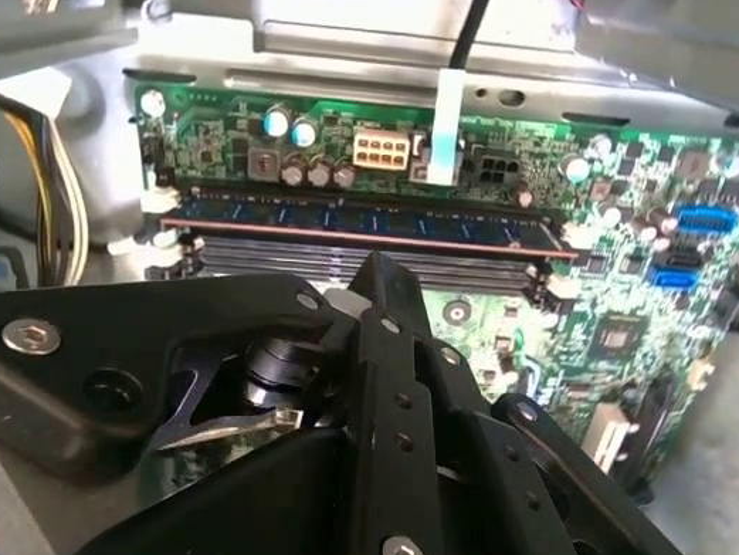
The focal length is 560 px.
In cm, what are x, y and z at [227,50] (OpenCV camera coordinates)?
(-4.8, -7.7, 19.3)

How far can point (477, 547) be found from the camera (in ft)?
0.246

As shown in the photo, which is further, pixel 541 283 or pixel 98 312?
pixel 541 283

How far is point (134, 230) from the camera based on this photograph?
0.739ft

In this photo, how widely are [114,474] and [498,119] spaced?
172 mm

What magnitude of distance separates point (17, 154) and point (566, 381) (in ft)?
0.806

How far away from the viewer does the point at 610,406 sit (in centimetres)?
25.8

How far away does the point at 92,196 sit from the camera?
21.9 centimetres

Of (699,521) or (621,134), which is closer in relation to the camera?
(621,134)

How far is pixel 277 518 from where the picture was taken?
0.222ft

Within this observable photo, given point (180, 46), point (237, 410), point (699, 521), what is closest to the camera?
point (237, 410)

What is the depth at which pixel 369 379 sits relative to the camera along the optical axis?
0.092m

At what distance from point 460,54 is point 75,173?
0.149 m

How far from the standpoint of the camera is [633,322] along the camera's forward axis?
0.240m

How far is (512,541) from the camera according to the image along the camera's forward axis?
71 millimetres

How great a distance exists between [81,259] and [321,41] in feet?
0.401

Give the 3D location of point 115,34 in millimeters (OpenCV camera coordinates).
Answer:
(-76, -72, 169)

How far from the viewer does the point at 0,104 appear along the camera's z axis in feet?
0.610

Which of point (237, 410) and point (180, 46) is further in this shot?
point (180, 46)

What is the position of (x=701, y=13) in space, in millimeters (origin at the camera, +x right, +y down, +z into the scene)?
(73, -58, 125)

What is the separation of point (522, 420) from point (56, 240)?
0.191 metres

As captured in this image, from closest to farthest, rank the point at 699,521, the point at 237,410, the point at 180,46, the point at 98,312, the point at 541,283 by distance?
the point at 98,312
the point at 237,410
the point at 180,46
the point at 541,283
the point at 699,521

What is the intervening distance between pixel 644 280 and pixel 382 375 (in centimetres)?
17.6
